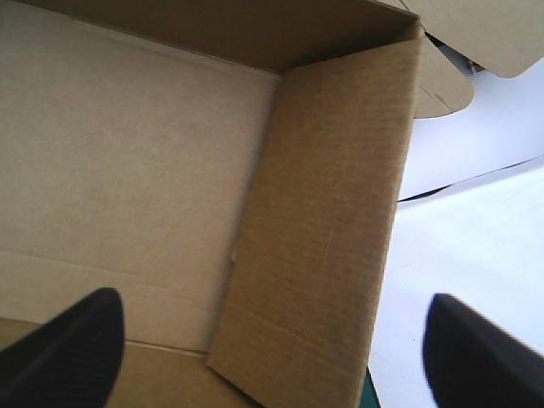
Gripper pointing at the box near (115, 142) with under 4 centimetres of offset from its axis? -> no
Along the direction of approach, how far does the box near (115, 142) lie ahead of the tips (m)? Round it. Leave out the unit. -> 0.17
